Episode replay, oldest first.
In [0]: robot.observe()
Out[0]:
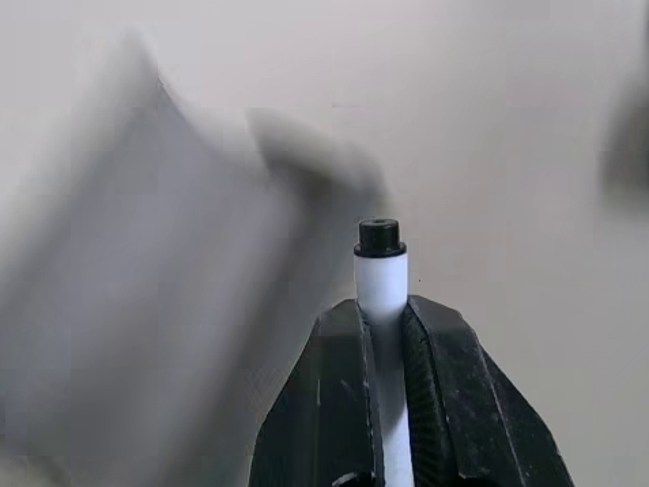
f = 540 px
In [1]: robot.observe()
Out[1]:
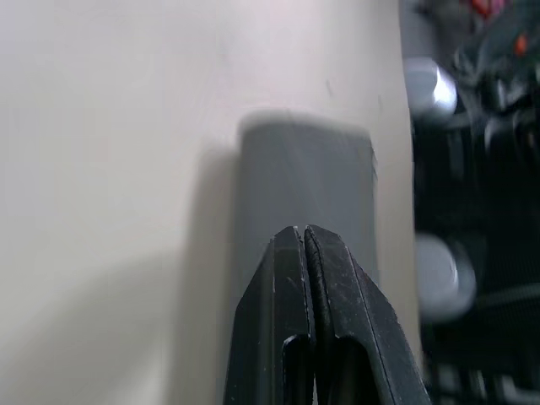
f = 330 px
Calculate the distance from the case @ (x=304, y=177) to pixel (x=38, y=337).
110mm

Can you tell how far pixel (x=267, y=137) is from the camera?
149mm

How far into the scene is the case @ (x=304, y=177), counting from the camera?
148mm

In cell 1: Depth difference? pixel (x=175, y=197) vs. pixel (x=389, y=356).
69mm

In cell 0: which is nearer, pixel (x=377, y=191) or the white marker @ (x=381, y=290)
the white marker @ (x=381, y=290)

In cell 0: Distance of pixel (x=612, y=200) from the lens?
213mm

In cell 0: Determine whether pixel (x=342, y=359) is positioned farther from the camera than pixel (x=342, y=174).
nope

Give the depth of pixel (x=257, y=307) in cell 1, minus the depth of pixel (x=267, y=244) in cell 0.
-135mm

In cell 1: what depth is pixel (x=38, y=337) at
97mm

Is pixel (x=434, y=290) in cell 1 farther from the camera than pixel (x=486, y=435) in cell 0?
yep

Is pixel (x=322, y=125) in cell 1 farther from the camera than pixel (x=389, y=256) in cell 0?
yep

